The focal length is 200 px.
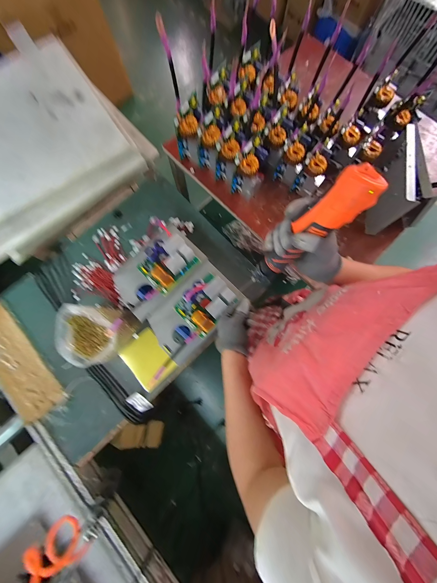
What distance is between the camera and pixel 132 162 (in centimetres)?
69.9

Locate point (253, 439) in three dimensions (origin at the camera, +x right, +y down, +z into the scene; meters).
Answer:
(0.056, 0.237, 0.323)

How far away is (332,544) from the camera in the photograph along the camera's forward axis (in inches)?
5.31

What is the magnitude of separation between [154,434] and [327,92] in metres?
1.831

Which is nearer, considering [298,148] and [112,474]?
[298,148]

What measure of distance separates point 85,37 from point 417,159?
212.4 cm

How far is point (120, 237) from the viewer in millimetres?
729

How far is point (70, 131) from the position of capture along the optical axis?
70.1 centimetres

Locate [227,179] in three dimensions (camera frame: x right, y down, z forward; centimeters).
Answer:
(3.2, -37.8, 68.1)

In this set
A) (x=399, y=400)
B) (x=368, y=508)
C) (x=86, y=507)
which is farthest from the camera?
(x=86, y=507)

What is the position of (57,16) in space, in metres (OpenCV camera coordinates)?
(-0.987, -1.688, 1.235)

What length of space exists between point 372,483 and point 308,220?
263 millimetres

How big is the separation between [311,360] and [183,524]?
151.1cm

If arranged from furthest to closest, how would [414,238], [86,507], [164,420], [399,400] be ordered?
[414,238] > [164,420] > [86,507] > [399,400]

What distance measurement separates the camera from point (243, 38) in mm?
469

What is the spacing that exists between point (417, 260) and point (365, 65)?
5.032 feet

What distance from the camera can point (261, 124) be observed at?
0.595m

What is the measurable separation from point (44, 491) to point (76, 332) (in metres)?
0.484

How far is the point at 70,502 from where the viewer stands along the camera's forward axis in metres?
0.579

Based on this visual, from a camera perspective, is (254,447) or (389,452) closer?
(389,452)

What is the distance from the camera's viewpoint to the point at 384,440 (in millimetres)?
155

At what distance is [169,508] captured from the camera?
1116 millimetres
